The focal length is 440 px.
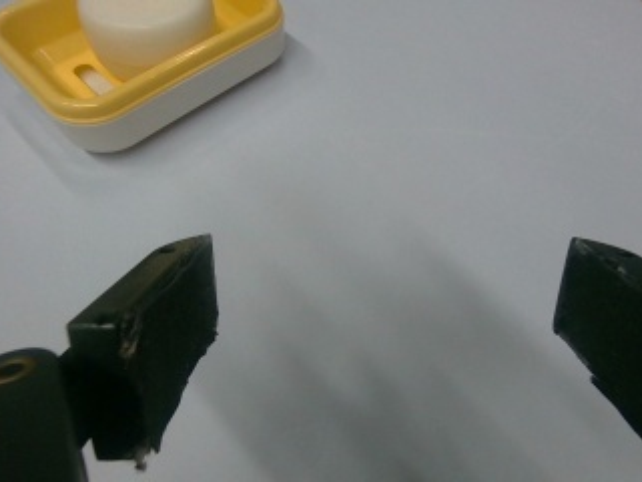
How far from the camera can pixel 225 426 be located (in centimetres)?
16.4

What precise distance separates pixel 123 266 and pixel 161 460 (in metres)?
0.083

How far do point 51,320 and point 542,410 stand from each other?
0.663ft

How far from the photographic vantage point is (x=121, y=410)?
6.6 centimetres

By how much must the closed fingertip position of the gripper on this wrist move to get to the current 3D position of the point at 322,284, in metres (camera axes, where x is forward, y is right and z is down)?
(0.082, -0.014, 0.013)

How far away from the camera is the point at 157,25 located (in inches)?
8.11

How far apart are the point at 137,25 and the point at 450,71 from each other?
17.7cm

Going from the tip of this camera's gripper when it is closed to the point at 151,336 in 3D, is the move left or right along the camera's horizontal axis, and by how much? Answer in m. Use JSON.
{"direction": "left", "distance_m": 0.041}

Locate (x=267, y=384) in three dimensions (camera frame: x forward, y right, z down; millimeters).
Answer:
(172, -21, 56)

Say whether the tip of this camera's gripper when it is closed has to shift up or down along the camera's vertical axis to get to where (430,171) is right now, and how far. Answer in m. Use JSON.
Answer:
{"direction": "up", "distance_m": 0.043}

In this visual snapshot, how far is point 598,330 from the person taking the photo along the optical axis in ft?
0.252

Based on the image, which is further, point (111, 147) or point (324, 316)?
point (111, 147)

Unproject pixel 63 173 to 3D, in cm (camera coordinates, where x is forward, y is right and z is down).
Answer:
(22.0, -12.6, -3.3)

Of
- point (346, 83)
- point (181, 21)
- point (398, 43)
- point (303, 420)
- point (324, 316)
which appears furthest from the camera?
point (398, 43)

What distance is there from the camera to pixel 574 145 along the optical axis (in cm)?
24.0

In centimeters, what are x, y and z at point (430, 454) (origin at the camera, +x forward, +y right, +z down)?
(16.1, 4.1, 8.0)

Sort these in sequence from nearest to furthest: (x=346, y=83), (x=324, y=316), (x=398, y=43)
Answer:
(x=324, y=316) < (x=346, y=83) < (x=398, y=43)

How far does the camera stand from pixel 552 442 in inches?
6.43

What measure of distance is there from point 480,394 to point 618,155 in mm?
165

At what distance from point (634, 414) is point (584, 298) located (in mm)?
21

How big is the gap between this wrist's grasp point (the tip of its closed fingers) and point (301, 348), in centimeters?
8.1

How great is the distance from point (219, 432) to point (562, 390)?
0.137 m

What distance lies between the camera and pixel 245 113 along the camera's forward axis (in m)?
0.243

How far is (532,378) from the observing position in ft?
0.575

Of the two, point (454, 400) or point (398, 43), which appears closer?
point (454, 400)

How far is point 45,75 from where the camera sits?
0.228 m

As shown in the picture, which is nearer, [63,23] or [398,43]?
[63,23]
